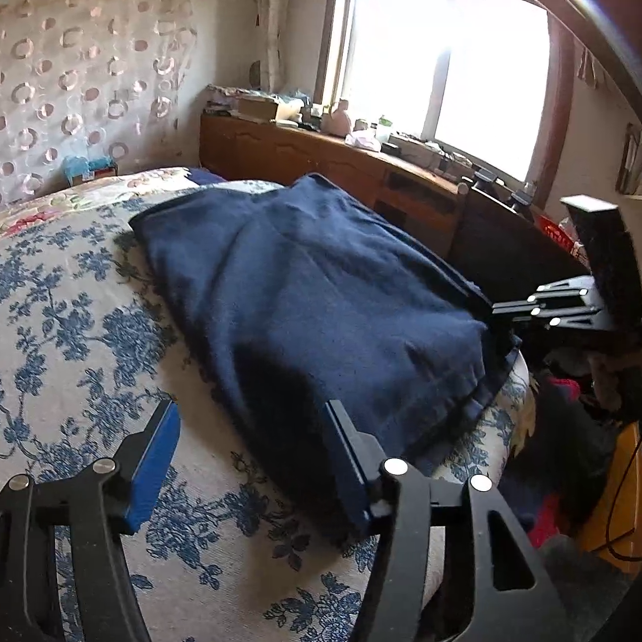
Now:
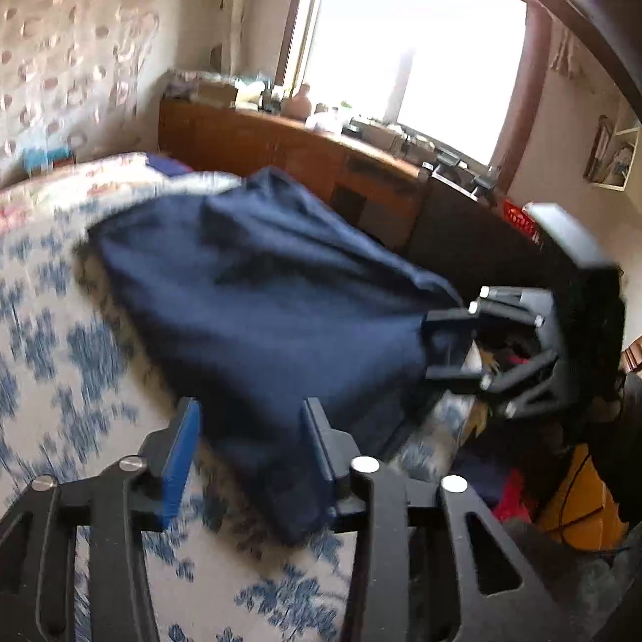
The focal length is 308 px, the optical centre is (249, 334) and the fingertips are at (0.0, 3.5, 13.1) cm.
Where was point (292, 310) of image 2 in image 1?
[335, 302]
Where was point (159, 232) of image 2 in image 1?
[202, 225]
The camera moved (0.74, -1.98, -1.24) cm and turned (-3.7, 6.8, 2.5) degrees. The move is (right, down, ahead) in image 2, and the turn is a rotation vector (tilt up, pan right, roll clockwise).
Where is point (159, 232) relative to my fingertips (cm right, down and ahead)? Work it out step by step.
Match in image 1: (202, 225)
Lens distortion: small
With the camera's turn undone = (202, 225) rotated by (3.7, -6.8, -2.5) degrees = (157, 202)
Disparity in y = 202 - 232 = -30 px
Pixels from centre = 202 - 334 = -132 px
Depth = (focal length × move down - pixels from centre × move ahead) / disparity = (308 × (-1.98) - (-132) × (-1.24)) / (-30) = (-609.84 - 163.68) / (-30) = -773.52 / (-30) = 25.8 cm
Right of the camera ≈ -8.1 cm
Down from the camera ≈ -9.1 cm
Offset = (right, down, depth) - fingertips = (-8.1, -9.1, 25.8) - (0.0, 3.5, 13.1) = (-8.1, -12.6, 12.7) cm
Between the fingers? no
